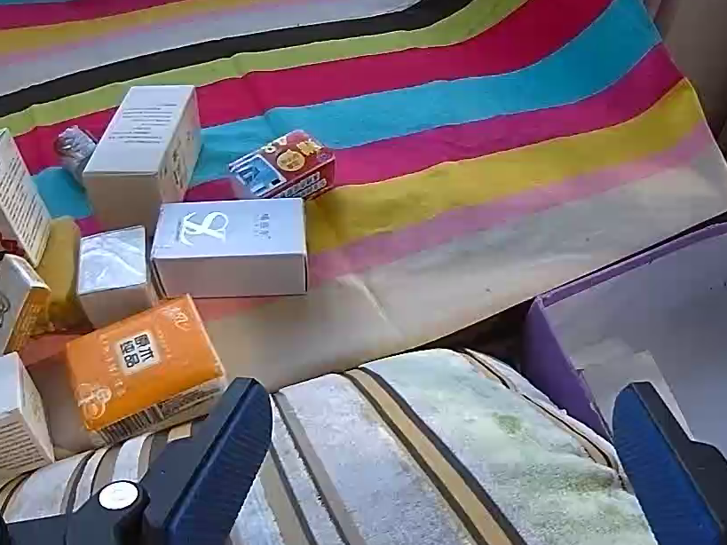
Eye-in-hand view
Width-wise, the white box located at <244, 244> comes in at 0.052 m.
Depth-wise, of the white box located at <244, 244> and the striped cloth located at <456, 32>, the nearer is the white box.
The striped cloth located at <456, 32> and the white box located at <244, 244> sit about 0.377 m from each other.
